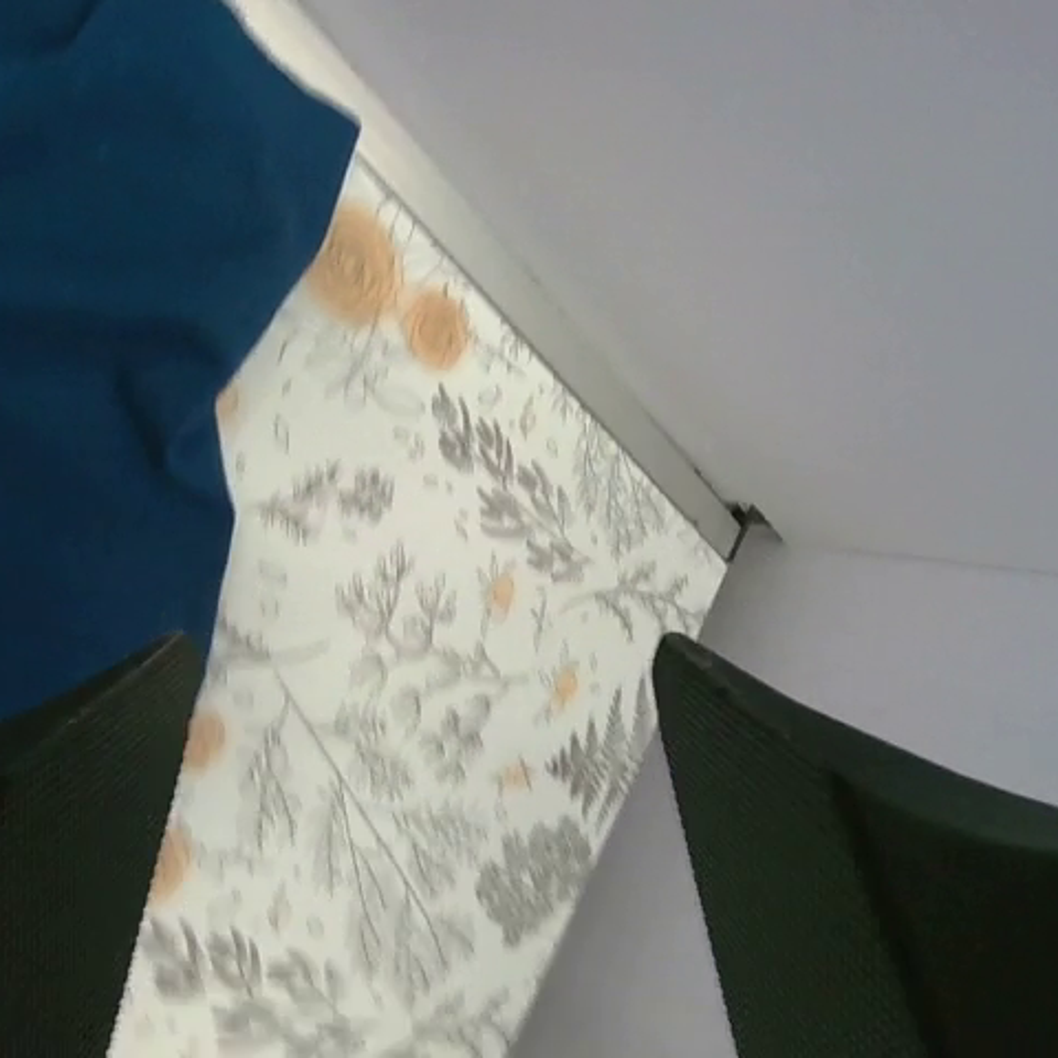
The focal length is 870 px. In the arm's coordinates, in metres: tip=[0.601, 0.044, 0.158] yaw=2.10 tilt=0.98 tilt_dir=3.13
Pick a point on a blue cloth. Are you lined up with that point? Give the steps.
Blue cloth: pixel (20, 221)
Going straight down, the gripper lands at: (153, 575)
Gap right in the image ~ -0.034 m
Gap up in the image ~ 0.096 m
Image right, in the arm's axes = (cos(yaw), sin(yaw)) = (cos(2.10), sin(2.10)) = (-0.505, 0.863)
Image up, in the arm's axes = (-sin(yaw), cos(yaw)) = (-0.863, -0.505)
Move = gap right * image right + gap up * image up = -0.034 * (-0.505, 0.863) + 0.096 * (-0.863, -0.505) = (-0.066, -0.078) m
New position = tip + move = (0.601, 0.044) + (-0.066, -0.078) = (0.535, -0.034) m
Length of the move = sqrt((-0.066)**2 + (-0.078)**2) = 0.102 m
Lined up (within 0.02 m)? 0.102 >= 0.02, so no
